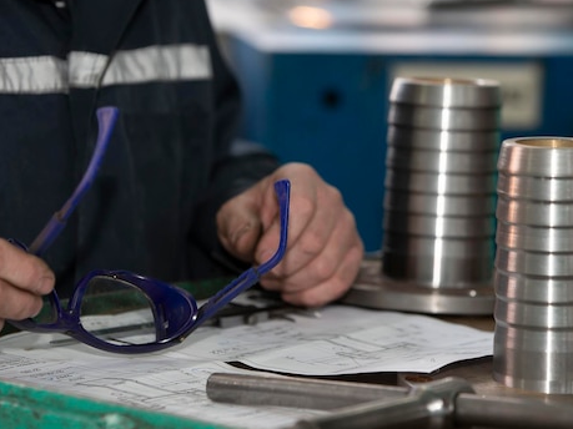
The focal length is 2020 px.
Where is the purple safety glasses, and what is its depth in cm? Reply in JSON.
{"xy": [129, 292], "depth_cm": 137.2}
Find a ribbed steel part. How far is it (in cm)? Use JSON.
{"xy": [551, 265], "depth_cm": 118.5}
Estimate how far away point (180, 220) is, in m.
1.677
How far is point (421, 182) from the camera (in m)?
1.419
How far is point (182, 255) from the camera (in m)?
1.692
